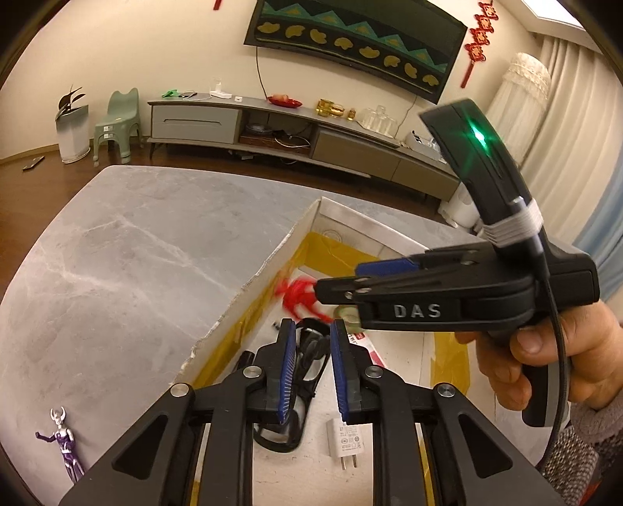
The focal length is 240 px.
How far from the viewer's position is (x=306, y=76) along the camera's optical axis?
127.2cm

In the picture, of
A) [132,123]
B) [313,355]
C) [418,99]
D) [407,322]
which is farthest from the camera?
[418,99]

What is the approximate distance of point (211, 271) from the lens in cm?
30.5

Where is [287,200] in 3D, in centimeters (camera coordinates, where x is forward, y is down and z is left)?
(47.4, -12.9, 4.9)

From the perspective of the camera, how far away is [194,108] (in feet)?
3.57

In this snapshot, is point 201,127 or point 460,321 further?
point 201,127

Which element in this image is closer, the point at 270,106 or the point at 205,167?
the point at 270,106

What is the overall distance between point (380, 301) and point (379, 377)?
3.7cm

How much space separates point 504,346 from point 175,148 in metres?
2.00

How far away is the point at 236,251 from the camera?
34.3cm

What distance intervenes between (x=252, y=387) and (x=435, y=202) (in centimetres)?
217.3

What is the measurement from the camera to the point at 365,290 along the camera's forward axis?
11.2cm

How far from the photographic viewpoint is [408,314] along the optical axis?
9.8 cm

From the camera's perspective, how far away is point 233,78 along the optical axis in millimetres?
1222

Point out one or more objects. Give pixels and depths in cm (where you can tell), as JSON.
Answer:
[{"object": "black cable", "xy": [307, 350]}, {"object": "grey marble table", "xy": [116, 253], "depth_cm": 26.9}]

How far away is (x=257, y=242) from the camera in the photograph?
0.37m

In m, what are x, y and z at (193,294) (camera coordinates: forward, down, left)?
(0.272, 0.038, 0.148)

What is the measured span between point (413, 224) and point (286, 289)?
0.41 m
